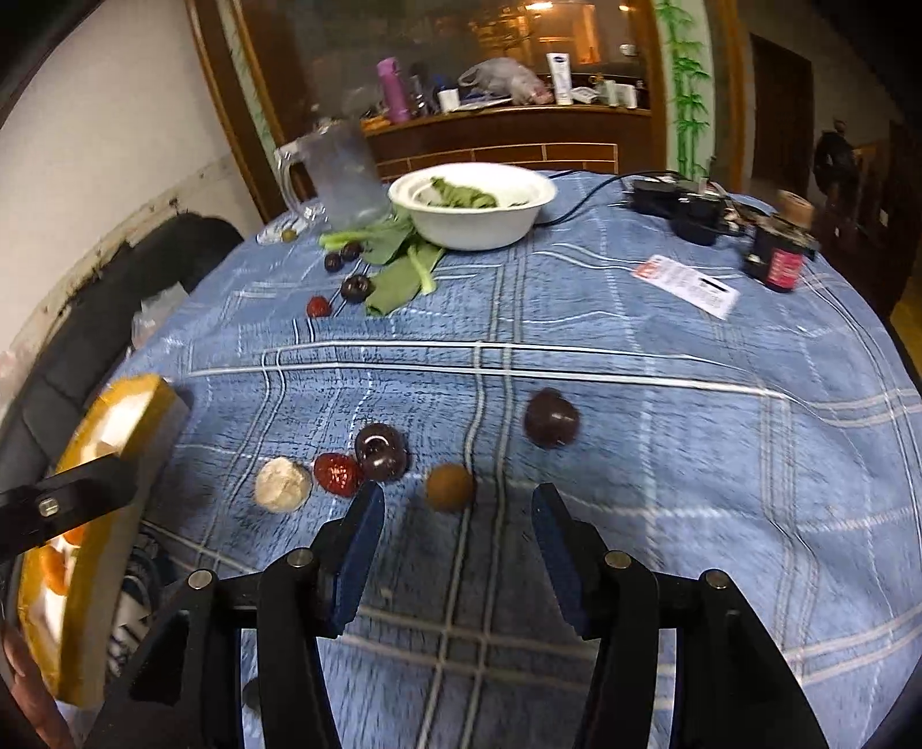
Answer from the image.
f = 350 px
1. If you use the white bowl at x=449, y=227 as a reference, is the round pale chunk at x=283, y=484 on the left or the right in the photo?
left
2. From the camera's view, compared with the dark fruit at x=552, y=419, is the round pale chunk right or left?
left
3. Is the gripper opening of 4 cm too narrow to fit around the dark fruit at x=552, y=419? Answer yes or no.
no
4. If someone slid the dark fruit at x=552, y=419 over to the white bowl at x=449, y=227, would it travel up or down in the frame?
up
